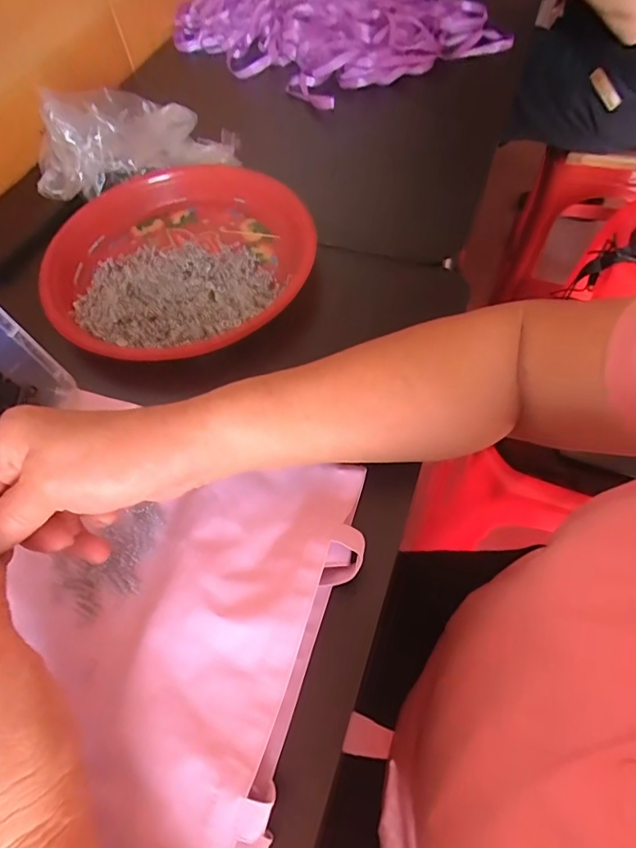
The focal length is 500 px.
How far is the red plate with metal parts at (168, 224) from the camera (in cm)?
45.2
